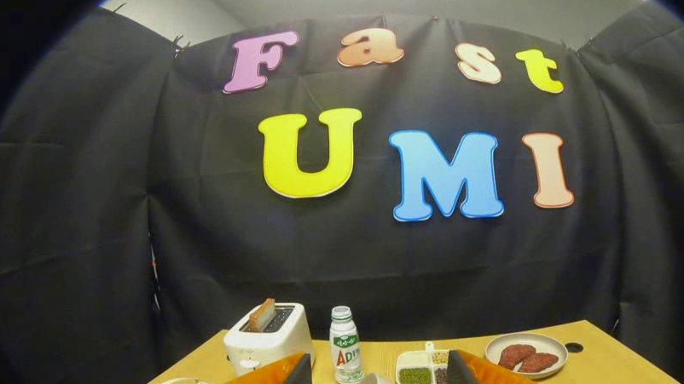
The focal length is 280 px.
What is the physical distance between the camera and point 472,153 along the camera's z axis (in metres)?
0.768

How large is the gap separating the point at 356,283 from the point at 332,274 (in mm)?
77

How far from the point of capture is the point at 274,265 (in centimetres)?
77.9

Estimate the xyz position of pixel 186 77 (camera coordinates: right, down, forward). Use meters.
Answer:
(-0.670, -0.595, 0.954)

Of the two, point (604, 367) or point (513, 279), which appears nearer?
point (604, 367)

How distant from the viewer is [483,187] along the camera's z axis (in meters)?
0.746

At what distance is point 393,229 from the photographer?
29.78 inches

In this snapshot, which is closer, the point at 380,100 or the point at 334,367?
the point at 334,367

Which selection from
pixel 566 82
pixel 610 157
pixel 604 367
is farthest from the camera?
pixel 566 82

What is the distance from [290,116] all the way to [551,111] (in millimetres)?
888

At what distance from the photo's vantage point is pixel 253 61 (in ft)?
3.015

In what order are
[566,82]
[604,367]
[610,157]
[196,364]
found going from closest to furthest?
[604,367]
[196,364]
[610,157]
[566,82]

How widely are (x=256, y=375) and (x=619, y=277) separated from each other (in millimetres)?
1122

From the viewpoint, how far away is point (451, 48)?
0.842m

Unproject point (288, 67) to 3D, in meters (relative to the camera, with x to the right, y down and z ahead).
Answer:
(-0.202, -0.516, 0.893)

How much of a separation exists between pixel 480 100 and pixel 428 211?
1.532ft

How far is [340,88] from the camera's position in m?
0.852

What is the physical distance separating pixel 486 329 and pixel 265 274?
2.306ft

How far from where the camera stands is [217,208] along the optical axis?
2.713ft

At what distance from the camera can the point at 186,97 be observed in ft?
3.047

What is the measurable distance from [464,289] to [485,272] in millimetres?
85

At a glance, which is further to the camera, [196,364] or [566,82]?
[566,82]

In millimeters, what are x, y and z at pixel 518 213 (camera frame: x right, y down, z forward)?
(522, 51, 718)
